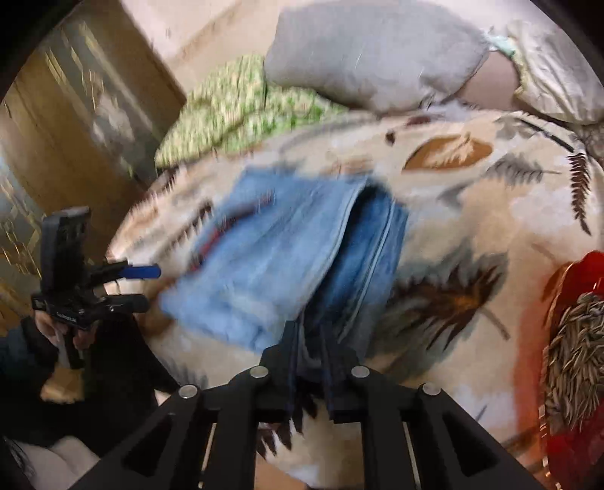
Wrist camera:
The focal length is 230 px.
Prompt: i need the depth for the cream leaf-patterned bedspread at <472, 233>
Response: 19.2 cm.

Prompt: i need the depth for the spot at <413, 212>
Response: 20.4 cm.

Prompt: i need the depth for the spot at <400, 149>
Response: 31.7 cm.

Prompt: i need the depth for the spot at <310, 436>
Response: 15.2 cm.

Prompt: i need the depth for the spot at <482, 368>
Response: 12.8 cm.

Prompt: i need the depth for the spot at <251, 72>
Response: 50.9 cm.

